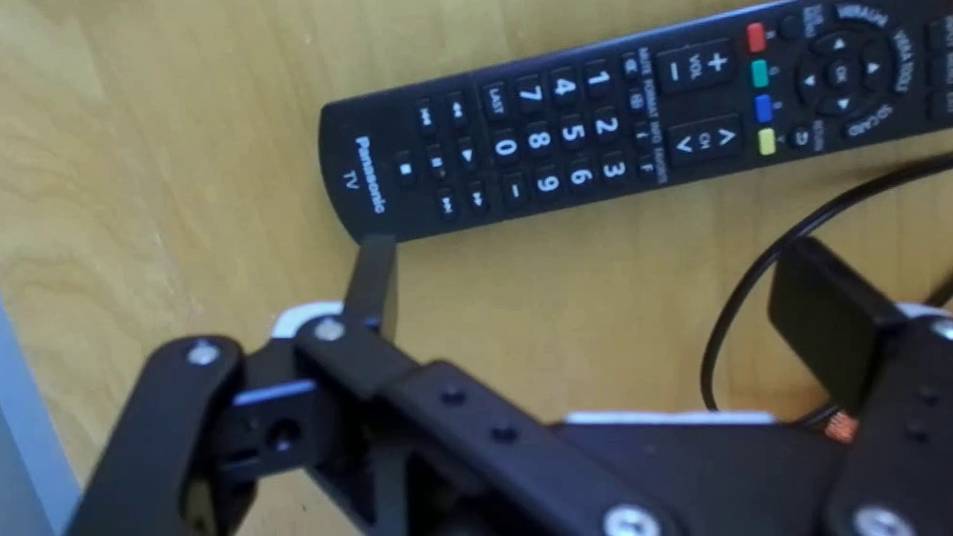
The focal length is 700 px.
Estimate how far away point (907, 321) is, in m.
0.122
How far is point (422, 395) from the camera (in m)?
0.092
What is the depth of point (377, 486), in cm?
9.9
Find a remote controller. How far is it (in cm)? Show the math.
Pixel: (871, 62)
Opposite edges: (657, 29), (691, 180)
Size in the image = √((691 - 657)² + (180 - 29)²) = 155 px
Real size ≈ 4.7 cm
Distance = focal length · real size / size in the image = 700 · 4.7 / 155 = 21.2 cm
